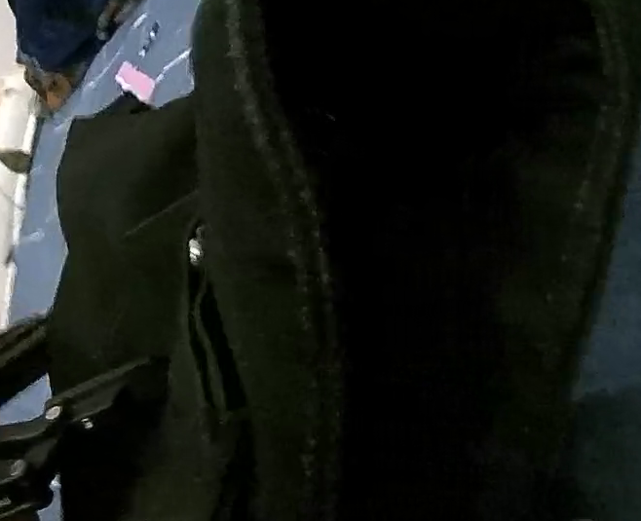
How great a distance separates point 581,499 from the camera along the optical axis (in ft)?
0.311

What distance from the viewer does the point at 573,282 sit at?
8.3 cm

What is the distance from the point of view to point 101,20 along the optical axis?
51.8 centimetres

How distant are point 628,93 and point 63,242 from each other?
49.5cm

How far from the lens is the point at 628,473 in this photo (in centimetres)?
9.0

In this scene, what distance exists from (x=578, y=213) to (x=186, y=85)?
0.268 m

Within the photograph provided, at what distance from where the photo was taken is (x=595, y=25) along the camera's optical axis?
0.088 meters

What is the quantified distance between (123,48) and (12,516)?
413 millimetres

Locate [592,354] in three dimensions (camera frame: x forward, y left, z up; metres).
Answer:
(0.102, -0.050, -0.017)

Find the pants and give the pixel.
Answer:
(436,191)

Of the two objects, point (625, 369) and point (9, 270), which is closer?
point (625, 369)

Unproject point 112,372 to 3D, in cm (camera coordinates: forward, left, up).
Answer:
(21.7, 8.0, -4.2)

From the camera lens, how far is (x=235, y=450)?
96mm

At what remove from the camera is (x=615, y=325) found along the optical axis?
0.327ft

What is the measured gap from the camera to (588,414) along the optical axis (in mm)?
100

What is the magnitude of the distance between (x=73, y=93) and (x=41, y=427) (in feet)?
1.809

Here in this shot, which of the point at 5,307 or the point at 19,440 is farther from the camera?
the point at 5,307

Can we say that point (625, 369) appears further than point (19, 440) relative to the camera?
No
